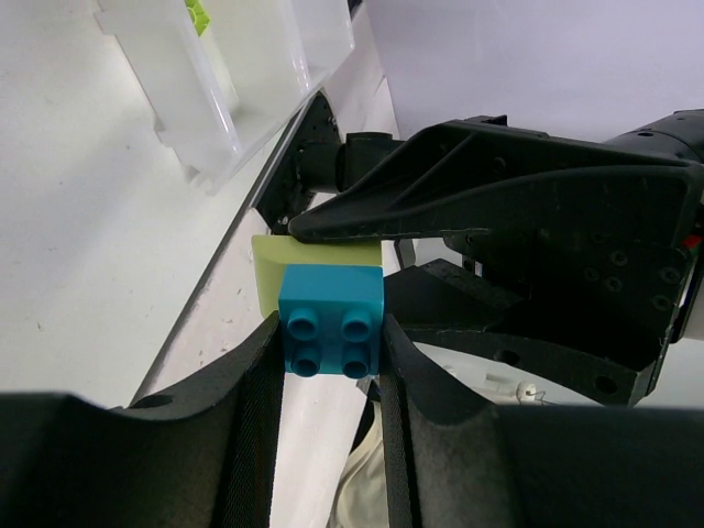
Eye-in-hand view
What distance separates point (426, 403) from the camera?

2.9 inches

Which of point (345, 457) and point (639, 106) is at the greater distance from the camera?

point (345, 457)

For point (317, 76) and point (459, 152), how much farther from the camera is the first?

13.3 inches

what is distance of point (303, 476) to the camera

27.9 inches

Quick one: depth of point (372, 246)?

5.8 inches

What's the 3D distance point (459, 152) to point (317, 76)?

15.3 inches

